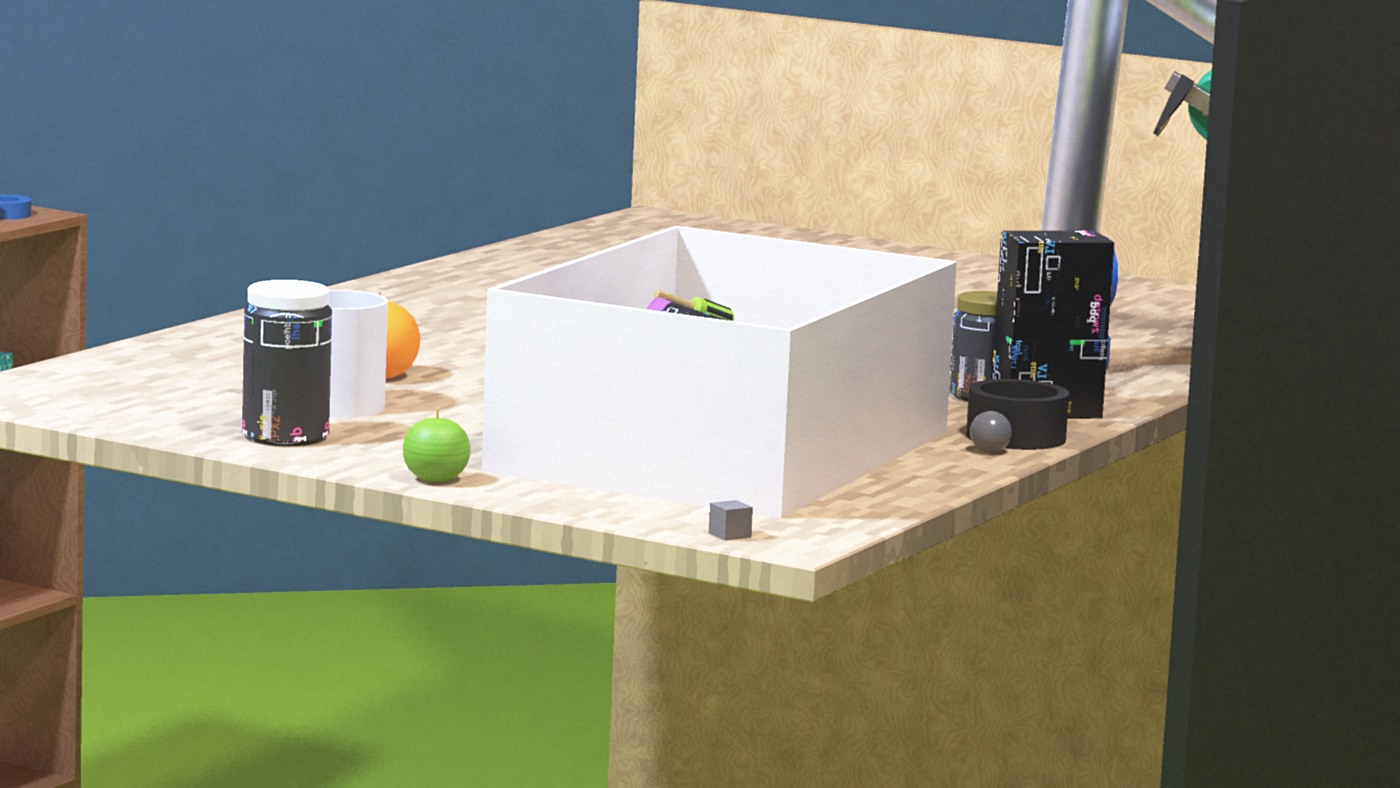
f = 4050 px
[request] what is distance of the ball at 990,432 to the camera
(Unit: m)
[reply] 3.85
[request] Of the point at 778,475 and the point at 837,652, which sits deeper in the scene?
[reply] point at 837,652
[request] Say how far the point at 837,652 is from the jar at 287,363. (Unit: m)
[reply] 1.49
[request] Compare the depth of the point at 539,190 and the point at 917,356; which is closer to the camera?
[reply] point at 917,356
